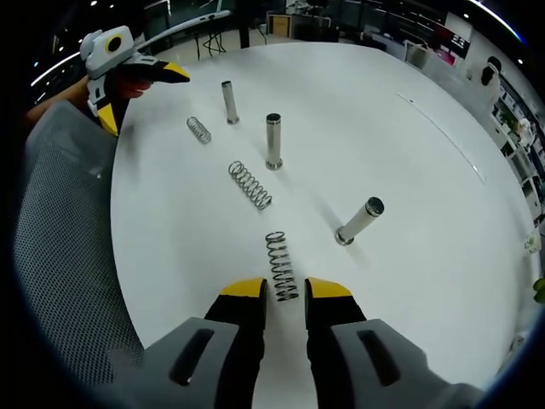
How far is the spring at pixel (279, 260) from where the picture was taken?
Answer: 0.133m
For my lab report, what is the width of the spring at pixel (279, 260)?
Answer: 0.015m
